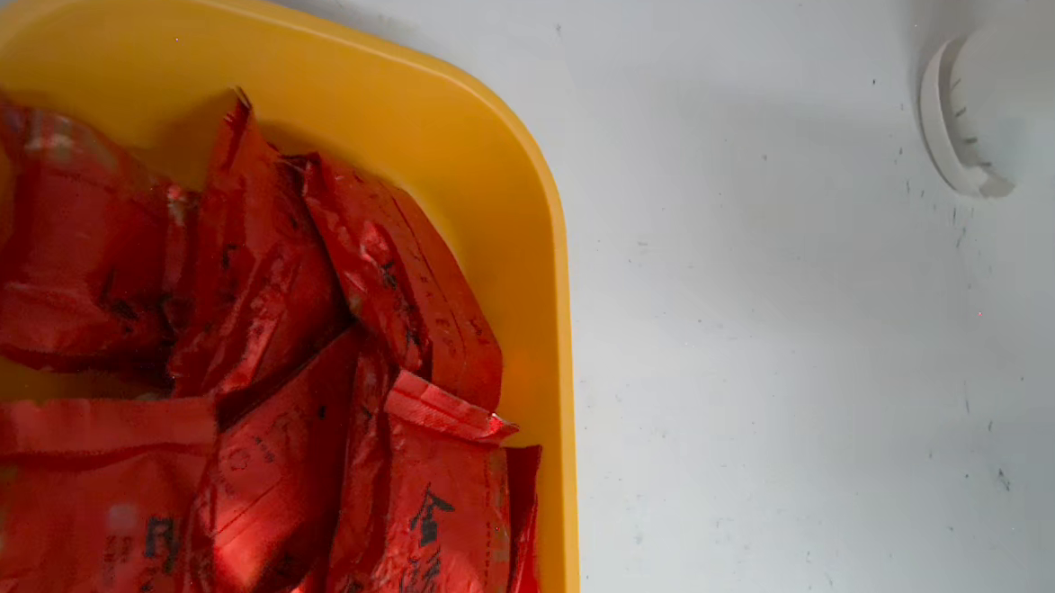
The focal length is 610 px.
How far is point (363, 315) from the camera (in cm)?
19.0
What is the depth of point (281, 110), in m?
0.195
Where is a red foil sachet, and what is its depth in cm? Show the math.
Location: (60, 306)
Edges: (50, 370), (94, 130)
Size in pixels = √((94 - 50)² + (370 - 130)²) = 244 px
Actual size ≈ 5.7 cm
Distance = focal length × actual size / size in pixels = 610 × 5.7 / 244 = 14.2 cm
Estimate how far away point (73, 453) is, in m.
0.146
